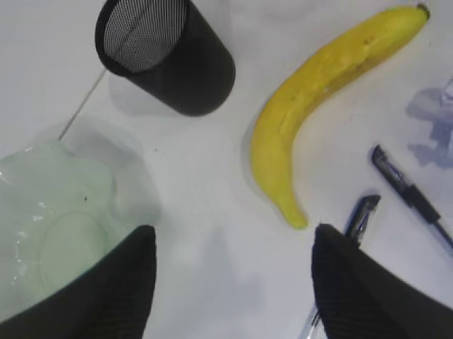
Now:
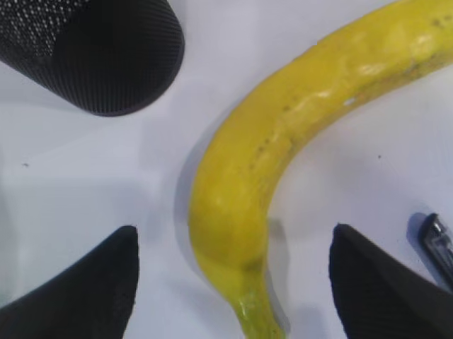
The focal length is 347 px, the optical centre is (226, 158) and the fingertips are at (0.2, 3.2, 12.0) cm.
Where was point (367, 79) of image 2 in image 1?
[333, 76]
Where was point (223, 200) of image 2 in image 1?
[265, 149]
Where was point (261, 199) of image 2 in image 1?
[285, 147]
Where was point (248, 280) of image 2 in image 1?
[282, 188]
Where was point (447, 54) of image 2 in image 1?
[376, 57]
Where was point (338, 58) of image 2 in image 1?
[317, 67]
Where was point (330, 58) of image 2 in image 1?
[313, 68]
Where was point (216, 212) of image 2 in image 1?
[262, 156]
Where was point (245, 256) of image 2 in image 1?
[280, 176]
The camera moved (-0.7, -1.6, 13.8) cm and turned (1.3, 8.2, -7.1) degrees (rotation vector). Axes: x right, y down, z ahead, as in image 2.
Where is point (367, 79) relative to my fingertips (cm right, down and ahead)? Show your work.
Match in image 1: (333, 76)
Lens distortion: small
Without the rotation = (333, 76) rotated by (-1.3, -8.2, 7.1) degrees = (289, 97)
Shift in x = 289 - 367 = -78 px
Pixels from centre = 289 - 226 = 63 px
Depth = (focal length * move right - pixels from centre * move ahead) / shift = (347 * (-0.7) - 63 * 13.8) / (-78) = (-242.9 - 869.4) / (-78) = -1112.3 / (-78) = 14.3 cm
Right of the camera = (x - centre x) * depth / focal length = (367 - 226) * 14.3 / 347 = 5.8 cm
Down from the camera = (y - centre y) * depth / focal length = (79 - 158) * 14.3 / 347 = -3.3 cm
From the fingertips = (right, down, depth) - fingertips = (5.8, -3.3, 14.3) - (0.2, 3.2, 12.0) = (5.6, -6.5, 2.3) cm
Between the fingers? no
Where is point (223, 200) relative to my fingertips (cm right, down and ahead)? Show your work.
Match in image 1: (265, 149)
Lens distortion: small
Without the rotation = (265, 149) rotated by (-1.3, -8.2, 7.1) degrees = (216, 159)
Shift in y = 159 - 200 = -41 px
Pixels from centre = 159 - 158 = 1 px
Depth = (focal length * move down - pixels from centre * move ahead) / shift = (347 * (-1.6) - 1 * 13.8) / (-41) = (-555.2 - 13.8) / (-41) = -569 / (-41) = 13.9 cm
Right of the camera = (x - centre x) * depth / focal length = (223 - 226) * 13.9 / 347 = -0.1 cm
Down from the camera = (y - centre y) * depth / focal length = (200 - 158) * 13.9 / 347 = 1.7 cm
From the fingertips = (right, down, depth) - fingertips = (-0.1, 1.7, 13.9) - (0.2, 3.2, 12.0) = (-0.3, -1.5, 1.9) cm
Between the fingers? no
